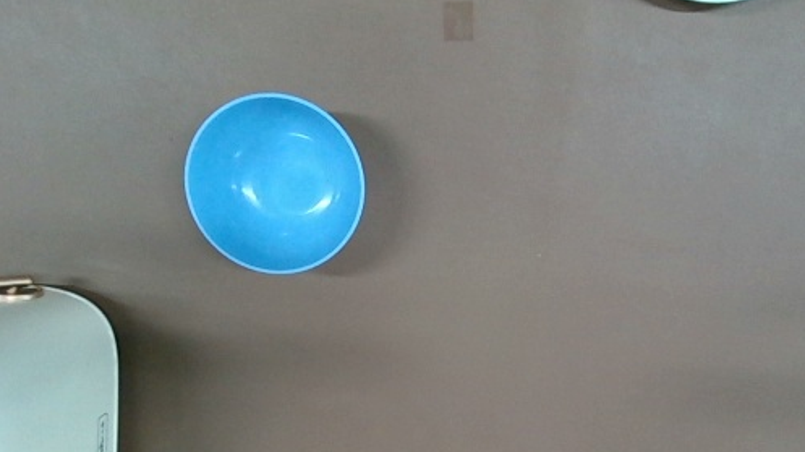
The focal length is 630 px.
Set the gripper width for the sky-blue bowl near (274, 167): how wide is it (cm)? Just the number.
13.2

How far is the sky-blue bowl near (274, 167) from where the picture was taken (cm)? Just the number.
51.0

